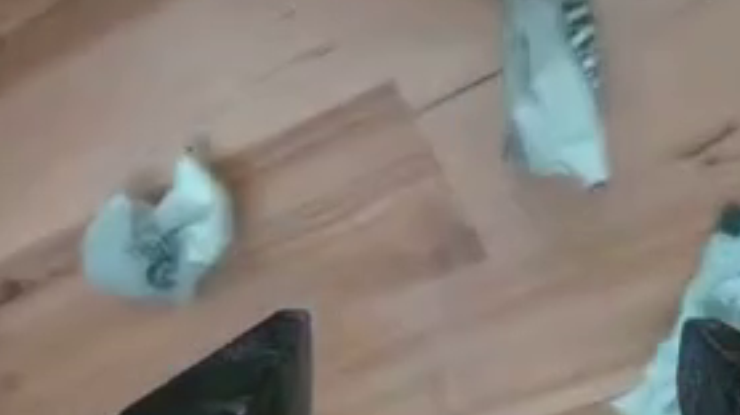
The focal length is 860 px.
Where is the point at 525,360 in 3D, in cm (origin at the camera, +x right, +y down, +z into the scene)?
(3.6, 3.5, 19.4)

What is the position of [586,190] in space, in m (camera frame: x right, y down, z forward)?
(0.044, -0.004, 0.172)

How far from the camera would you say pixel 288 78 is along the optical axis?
0.172 metres

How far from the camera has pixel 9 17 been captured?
17.7cm

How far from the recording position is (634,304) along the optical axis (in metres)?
0.182

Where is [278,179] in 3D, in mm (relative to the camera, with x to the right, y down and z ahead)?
(-19, -6, 183)

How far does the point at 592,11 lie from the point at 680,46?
0.018 m

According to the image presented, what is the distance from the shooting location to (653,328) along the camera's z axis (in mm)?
185

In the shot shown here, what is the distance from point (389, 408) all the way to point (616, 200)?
0.075 m

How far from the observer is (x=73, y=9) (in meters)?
0.174

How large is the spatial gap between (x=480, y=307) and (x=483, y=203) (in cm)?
2.6

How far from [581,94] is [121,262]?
105mm

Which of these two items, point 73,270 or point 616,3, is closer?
point 616,3

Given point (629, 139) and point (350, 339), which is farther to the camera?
point (350, 339)

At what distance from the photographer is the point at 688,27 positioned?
0.508 feet

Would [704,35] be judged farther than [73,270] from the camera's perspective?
No

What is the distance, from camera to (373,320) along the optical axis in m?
0.196

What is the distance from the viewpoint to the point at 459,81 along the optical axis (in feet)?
0.547

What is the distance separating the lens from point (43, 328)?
212mm

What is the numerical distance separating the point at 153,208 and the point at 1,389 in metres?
0.075

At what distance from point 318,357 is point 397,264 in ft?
0.107
